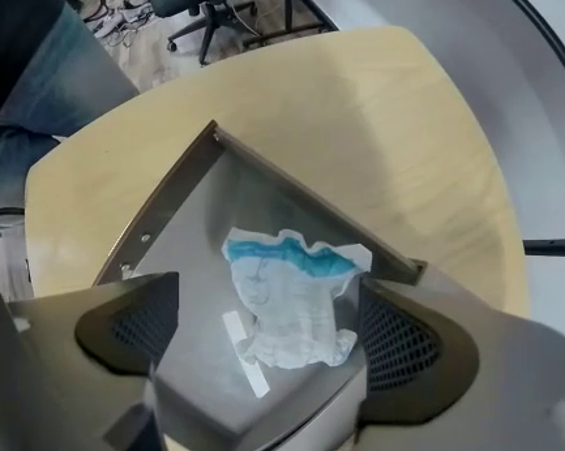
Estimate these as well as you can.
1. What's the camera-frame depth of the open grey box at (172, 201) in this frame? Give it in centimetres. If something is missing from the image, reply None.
13.9
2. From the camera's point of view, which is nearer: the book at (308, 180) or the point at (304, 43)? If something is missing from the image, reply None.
None
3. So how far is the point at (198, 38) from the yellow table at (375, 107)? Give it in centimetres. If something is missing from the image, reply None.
159.6
